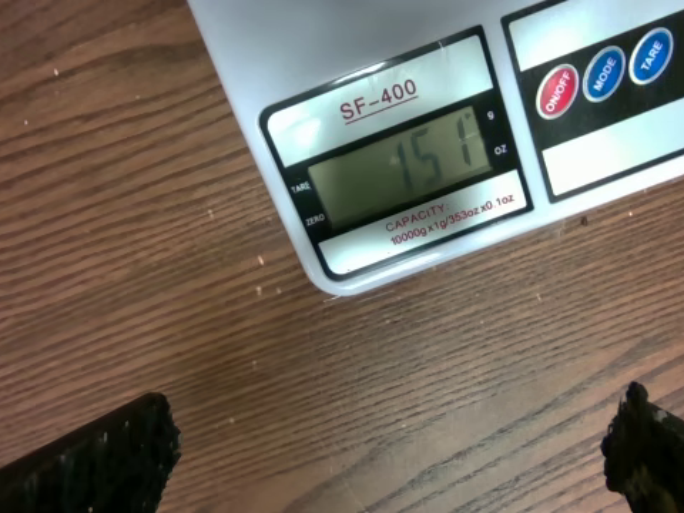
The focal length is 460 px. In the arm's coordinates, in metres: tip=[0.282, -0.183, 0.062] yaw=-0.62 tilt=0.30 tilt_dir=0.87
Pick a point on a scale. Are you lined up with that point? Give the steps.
Scale: at (515, 130)
Spot straight below the gripper: (395, 322)
Offset right in the image ≈ 0.035 m
Offset up in the image ≈ 0.065 m
Image right, in the arm's axes = (cos(yaw), sin(yaw)) = (cos(-0.62), sin(-0.62)) = (0.814, -0.581)
Image up, in the arm's axes = (-sin(yaw), cos(yaw)) = (0.581, 0.814)
Move = offset right * image right + offset up * image up = 0.035 * (0.814, -0.581) + 0.065 * (0.581, 0.814) = (0.066, 0.033) m
Target = tip + move = (0.282, -0.183) + (0.066, 0.033) = (0.348, -0.150) m
Distance to move = sqrt(0.066^2 + 0.033^2) = 0.074 m
Lined up (within 0.02 m)? 0.074 >= 0.02, so no
